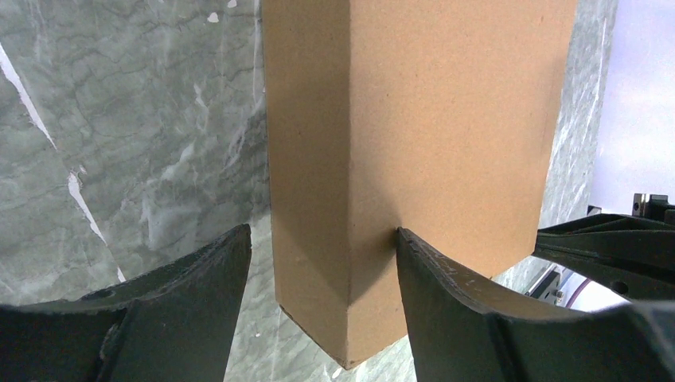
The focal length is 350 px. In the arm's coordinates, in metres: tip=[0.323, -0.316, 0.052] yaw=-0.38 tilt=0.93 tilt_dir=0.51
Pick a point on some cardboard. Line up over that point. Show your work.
Cardboard: pixel (415, 83)
Where the gripper would land: (322, 233)
Offset right in the picture ≈ 0.027 m
Offset up in the picture ≈ 0.062 m
Picture right, in the arm's axes = (cos(yaw), sin(yaw)) = (cos(-0.38), sin(-0.38)) = (0.929, -0.371)
Picture up, in the arm's axes = (-sin(yaw), cos(yaw)) = (0.371, 0.929)
Move = offset right × picture right + offset up × picture up = 0.027 × (0.929, -0.371) + 0.062 × (0.371, 0.929) = (0.048, 0.048) m
New position = tip + move = (0.323, -0.316) + (0.048, 0.048) = (0.371, -0.268) m
Length of the move = √(0.048² + 0.048²) = 0.068 m
Already lined up (within 0.02 m)? 0.068 ≥ 0.02, so no
